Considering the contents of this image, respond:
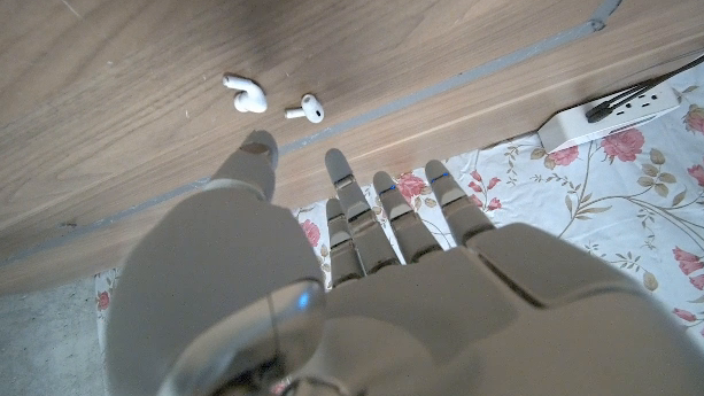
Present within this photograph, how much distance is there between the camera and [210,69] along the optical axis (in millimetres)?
158

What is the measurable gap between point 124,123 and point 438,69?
0.241m

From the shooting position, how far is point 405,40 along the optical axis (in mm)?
176

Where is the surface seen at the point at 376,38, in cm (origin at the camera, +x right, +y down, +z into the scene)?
(1.6, -9.5, 16.8)

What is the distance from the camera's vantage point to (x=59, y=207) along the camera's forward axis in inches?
10.91

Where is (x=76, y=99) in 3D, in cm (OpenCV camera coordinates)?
(-16.4, -5.4, 15.3)

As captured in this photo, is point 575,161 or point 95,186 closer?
point 95,186

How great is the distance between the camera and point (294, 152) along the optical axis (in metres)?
0.294

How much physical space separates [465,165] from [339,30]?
0.395m

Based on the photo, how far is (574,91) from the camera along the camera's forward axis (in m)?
0.337

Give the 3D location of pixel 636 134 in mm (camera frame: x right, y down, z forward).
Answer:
(463, -94, 418)

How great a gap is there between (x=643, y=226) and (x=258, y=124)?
565mm

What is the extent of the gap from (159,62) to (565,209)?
54.8cm

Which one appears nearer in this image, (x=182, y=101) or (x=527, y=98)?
(x=182, y=101)

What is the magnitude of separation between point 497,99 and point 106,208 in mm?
484

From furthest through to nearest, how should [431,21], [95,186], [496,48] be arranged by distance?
[95,186] → [496,48] → [431,21]

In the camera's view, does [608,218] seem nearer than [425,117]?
No

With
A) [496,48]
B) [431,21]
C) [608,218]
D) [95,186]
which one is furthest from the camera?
[608,218]

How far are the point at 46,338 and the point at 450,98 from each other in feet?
3.727

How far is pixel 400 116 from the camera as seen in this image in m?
0.278

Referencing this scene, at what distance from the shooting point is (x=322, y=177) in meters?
0.410

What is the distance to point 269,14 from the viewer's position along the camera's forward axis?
0.441 feet

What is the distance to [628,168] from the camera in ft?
1.353
